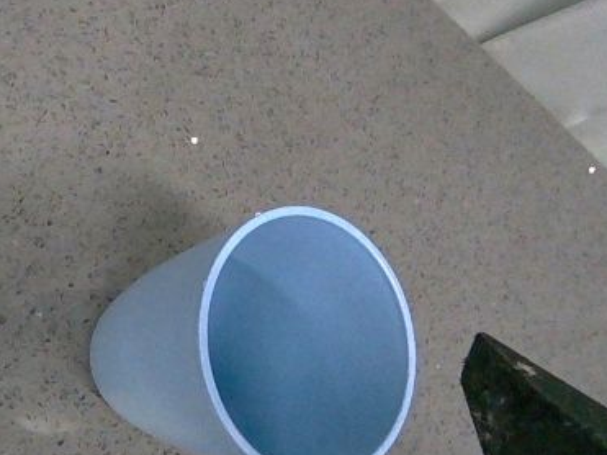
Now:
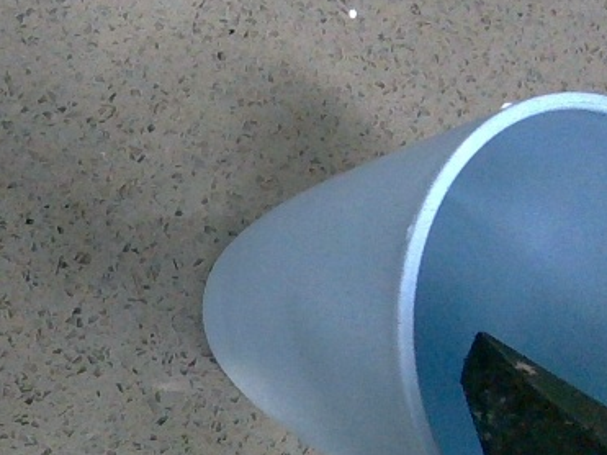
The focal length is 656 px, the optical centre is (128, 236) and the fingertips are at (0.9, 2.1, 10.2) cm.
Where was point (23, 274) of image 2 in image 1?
out of view
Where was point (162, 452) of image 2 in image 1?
out of view
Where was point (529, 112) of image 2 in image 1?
[269, 217]
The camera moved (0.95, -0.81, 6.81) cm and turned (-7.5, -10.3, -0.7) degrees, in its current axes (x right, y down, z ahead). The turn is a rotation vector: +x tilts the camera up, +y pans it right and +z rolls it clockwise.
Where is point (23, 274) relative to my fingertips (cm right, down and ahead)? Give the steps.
In image 1: out of view, so can't triangulate
Depth by eye ≈ 18.0 cm
Right of the camera = (x − centre x) × depth ÷ focal length = (23 − 128) × 18.0 ÷ 656 = -2.9 cm
Down from the camera = (y − centre y) × depth ÷ focal length = (274 − 236) × 18.0 ÷ 656 = 1.0 cm
Offset = (right, down, depth) − fingertips = (-2.9, 1.0, 18.0) − (0.9, 2.1, 10.2) = (-3.8, -1.1, 7.8) cm
Between the fingers? no
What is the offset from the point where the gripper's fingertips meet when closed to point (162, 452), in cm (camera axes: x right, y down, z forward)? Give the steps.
In image 1: out of view, so can't triangulate
Depth by eye ≈ 18.8 cm
Right of the camera = (x − centre x) × depth ÷ focal length = (162 − 128) × 18.8 ÷ 656 = 1.0 cm
Down from the camera = (y − centre y) × depth ÷ focal length = (452 − 236) × 18.8 ÷ 656 = 6.2 cm
Offset = (right, down, depth) − fingertips = (1.0, 6.2, 18.8) − (0.9, 2.1, 10.2) = (0.1, 4.1, 8.6) cm
Between the fingers? no
